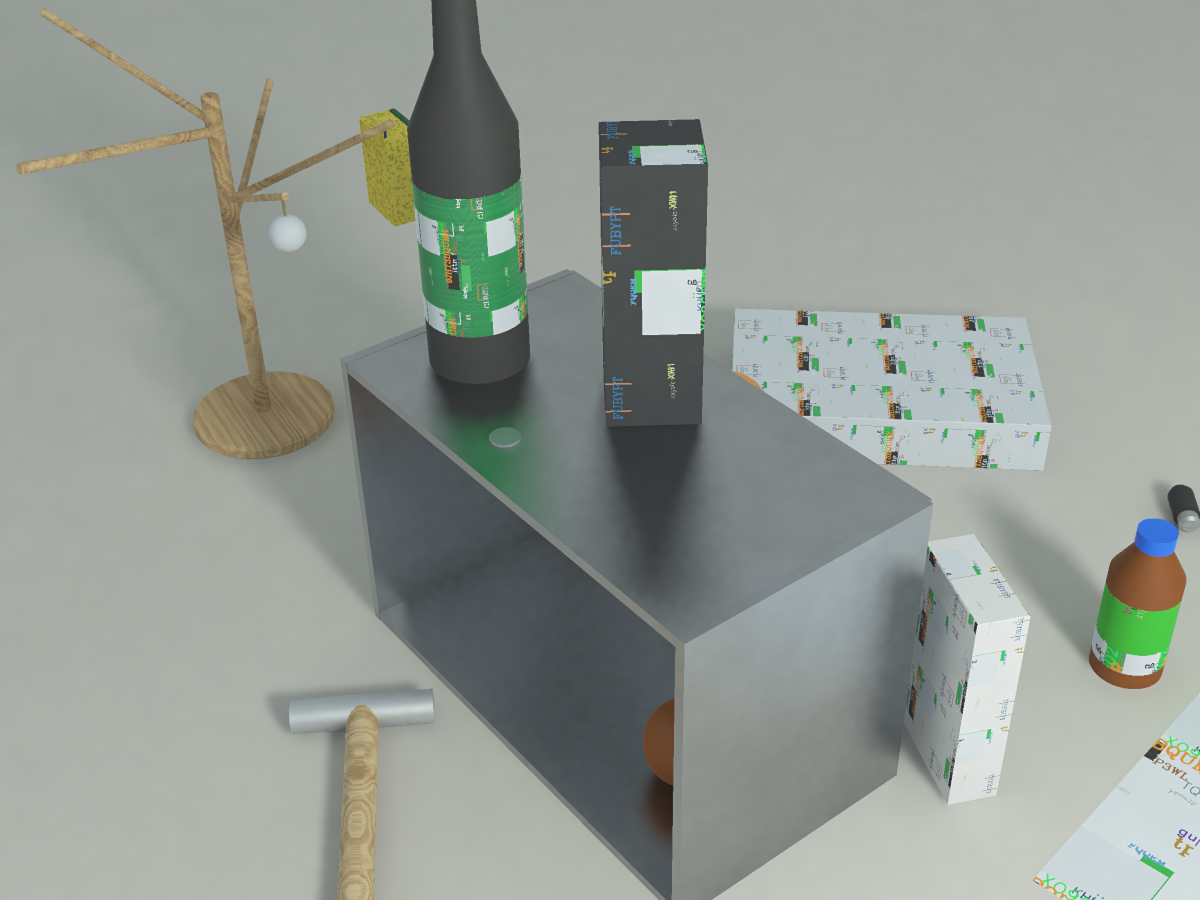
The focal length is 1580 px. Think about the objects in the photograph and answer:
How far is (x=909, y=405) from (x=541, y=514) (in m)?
0.57

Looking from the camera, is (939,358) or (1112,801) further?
(939,358)

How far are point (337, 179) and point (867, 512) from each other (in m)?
1.17

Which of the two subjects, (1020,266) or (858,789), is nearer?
(858,789)

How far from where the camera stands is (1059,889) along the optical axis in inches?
43.32

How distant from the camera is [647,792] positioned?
3.829ft

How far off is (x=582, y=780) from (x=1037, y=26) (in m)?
1.64

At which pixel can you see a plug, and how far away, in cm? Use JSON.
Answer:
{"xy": [1184, 508], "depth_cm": 140.7}

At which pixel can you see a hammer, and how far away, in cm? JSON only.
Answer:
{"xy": [360, 767], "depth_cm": 116.9}

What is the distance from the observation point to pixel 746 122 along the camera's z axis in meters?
2.12

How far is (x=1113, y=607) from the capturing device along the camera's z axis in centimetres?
122.6

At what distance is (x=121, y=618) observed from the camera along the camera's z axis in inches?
52.93

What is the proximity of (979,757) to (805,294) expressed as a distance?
735 millimetres

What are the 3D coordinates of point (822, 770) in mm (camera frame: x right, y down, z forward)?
(156, 225, 1111)

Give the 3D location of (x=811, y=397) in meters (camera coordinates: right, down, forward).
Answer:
(0.200, -0.050, 1.502)

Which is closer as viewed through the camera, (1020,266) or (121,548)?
(121,548)

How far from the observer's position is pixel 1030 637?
1306 millimetres

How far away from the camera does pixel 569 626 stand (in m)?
1.31

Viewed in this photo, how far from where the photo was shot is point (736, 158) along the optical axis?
203.6cm
